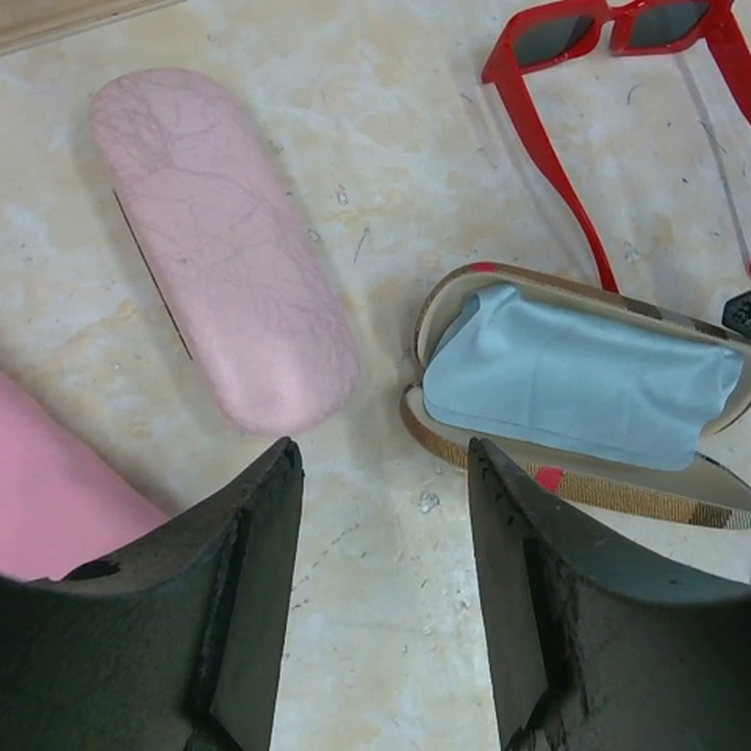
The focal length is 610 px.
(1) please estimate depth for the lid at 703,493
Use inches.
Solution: 9.6 inches
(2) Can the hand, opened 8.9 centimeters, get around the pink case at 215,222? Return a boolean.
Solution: True
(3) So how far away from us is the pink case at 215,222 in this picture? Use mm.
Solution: 229 millimeters
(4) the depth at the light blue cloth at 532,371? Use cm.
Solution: 26.7 centimeters
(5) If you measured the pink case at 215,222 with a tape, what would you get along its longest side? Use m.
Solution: 0.156 meters
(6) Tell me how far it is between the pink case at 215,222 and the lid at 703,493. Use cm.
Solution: 21.8 centimeters
